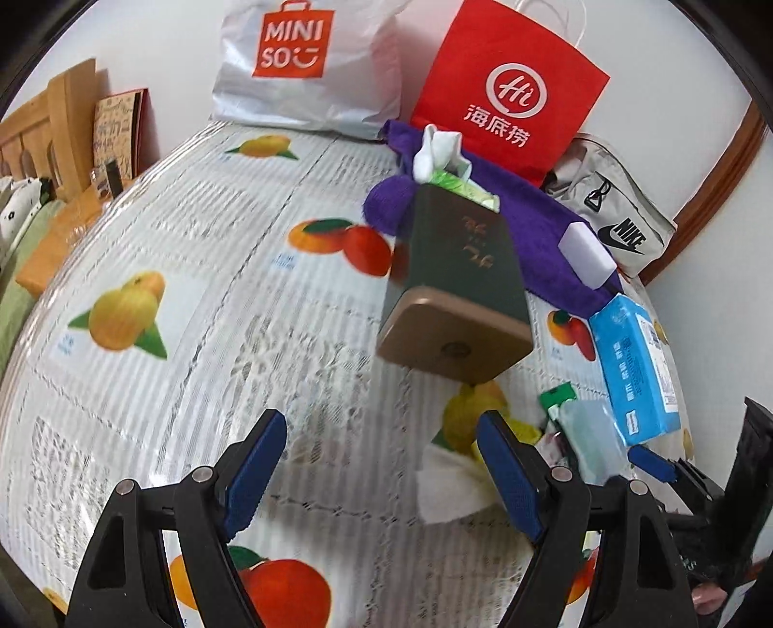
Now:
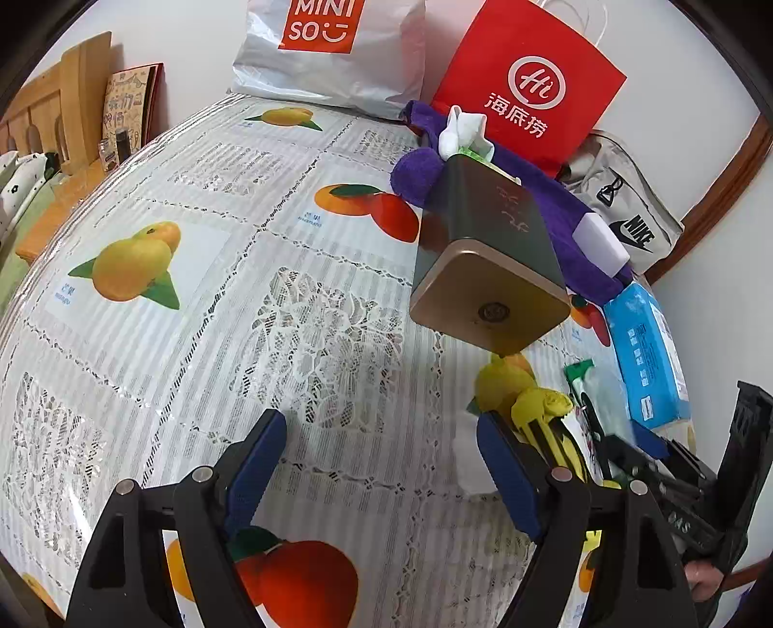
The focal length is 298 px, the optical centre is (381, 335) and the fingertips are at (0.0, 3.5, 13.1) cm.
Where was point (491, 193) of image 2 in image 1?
[456, 227]
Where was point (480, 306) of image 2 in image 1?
[442, 346]
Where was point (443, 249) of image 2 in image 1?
[402, 293]
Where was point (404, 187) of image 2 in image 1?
[376, 217]
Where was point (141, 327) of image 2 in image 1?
[135, 376]
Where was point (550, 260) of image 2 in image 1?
[515, 292]
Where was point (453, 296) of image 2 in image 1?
[415, 337]
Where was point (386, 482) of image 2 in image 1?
[353, 510]
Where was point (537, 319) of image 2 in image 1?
[500, 354]
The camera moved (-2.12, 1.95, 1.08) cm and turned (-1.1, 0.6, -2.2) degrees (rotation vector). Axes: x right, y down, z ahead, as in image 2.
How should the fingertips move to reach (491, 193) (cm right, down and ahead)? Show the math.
In image 1: (456, 227)
Lens distortion: too large to triangulate
Depth ≈ 16.2 cm
Right of the camera ≈ 6.9 cm
Down from the camera ≈ -8.9 cm
From the fingertips = (right, down, depth) - fingertips = (6.9, -8.9, 16.2) - (0.0, 3.5, 13.1) = (6.9, -12.4, 3.1) cm
Between the fingers? no
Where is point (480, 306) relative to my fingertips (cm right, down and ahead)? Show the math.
In image 1: (442, 346)
Lens distortion: too large to triangulate
Depth ≈ 15.2 cm
Right of the camera ≈ 5.3 cm
Down from the camera ≈ -1.5 cm
From the fingertips = (right, down, depth) - fingertips = (5.3, -1.5, 15.2) - (0.0, 3.5, 13.1) = (5.3, -5.0, 2.1) cm
Between the fingers? no
